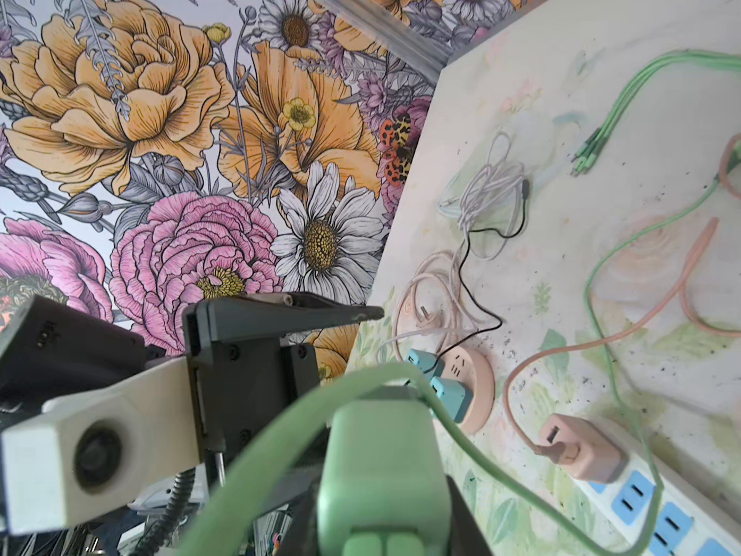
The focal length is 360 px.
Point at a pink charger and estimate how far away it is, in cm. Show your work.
Position in the image: (580, 448)
Opposite edges: (567, 471), (596, 427)
Apparent size = √((596 - 567)² + (471 - 427)²) = 53 px
Physical size ≈ 3.9 cm
Distance from the camera = focal length × physical size / apparent size = 360 × 3.9 / 53 = 26.5 cm
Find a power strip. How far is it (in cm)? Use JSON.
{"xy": [667, 531], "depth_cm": 22.8}
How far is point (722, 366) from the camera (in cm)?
24.7
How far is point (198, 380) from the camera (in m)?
0.18
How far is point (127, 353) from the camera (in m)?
0.21
